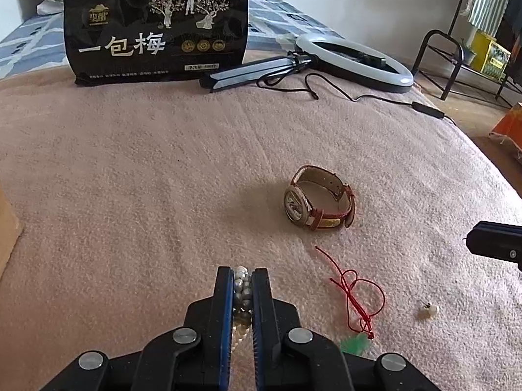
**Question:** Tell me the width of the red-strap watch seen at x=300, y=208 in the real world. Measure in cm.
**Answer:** 5.9

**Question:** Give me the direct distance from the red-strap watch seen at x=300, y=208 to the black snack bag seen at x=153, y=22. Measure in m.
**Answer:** 0.289

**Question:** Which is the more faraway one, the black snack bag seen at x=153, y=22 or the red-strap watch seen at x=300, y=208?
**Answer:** black snack bag

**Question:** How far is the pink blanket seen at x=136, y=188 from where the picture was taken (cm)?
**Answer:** 23.8

